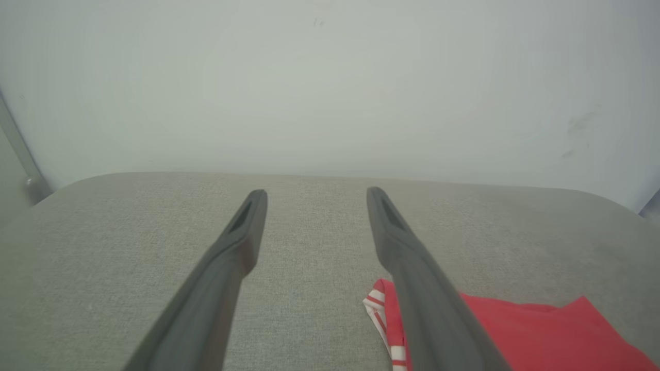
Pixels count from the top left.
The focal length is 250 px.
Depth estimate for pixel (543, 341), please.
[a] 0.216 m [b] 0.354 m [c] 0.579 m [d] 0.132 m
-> a
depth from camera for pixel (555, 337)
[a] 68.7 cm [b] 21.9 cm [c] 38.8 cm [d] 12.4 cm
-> b
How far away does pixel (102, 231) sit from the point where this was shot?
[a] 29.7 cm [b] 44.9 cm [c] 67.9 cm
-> a
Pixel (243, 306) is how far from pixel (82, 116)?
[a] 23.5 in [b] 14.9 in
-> a
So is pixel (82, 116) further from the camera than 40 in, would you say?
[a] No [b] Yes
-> a
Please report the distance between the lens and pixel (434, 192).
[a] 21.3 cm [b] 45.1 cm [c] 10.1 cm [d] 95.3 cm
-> b
